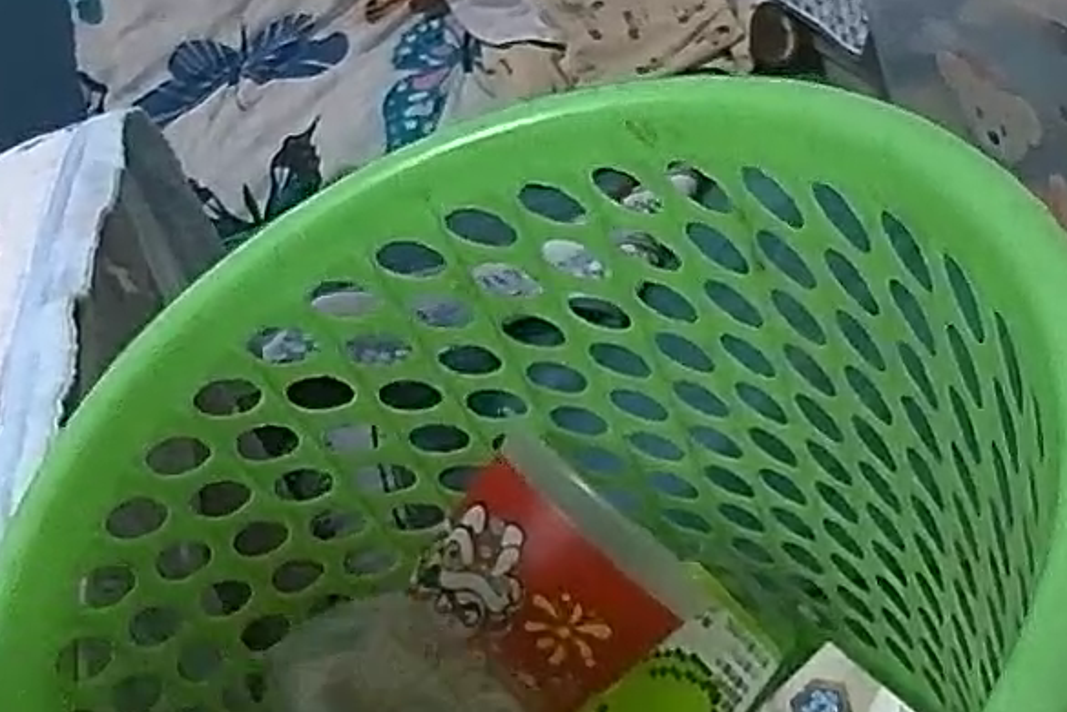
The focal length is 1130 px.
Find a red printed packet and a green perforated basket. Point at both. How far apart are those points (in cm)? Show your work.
Red printed packet: at (538, 566), depth ≈ 30.9 cm
Green perforated basket: at (801, 329), depth ≈ 31.8 cm
Offset across the image ≈ 10.0 cm
Depth offset = 31.8 - 30.9 = 0.9 cm
Total distance = √(offset across the image² + depth offset²) = √(10.0² + 0.9²) = 10.0 cm
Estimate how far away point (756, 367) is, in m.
0.343
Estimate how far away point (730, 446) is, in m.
0.376
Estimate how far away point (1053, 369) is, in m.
0.188
